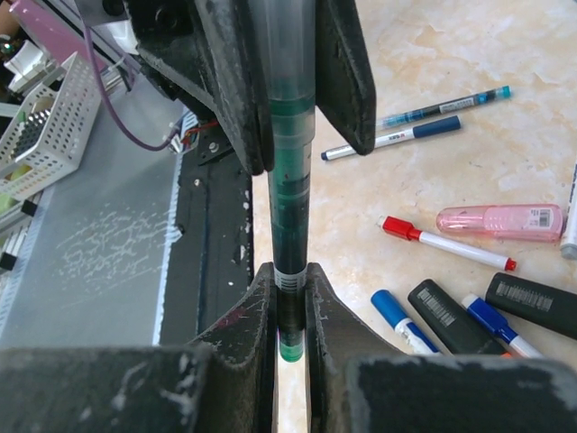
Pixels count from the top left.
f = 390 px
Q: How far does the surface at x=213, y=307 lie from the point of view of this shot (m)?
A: around 0.403 m
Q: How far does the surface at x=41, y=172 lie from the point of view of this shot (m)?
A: around 0.769 m
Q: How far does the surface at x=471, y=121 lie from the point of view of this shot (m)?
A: around 0.344 m
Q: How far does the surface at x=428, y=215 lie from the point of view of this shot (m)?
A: around 0.323 m
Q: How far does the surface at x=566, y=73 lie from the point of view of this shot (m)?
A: around 0.314 m
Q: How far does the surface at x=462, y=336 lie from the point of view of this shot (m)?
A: around 0.249 m
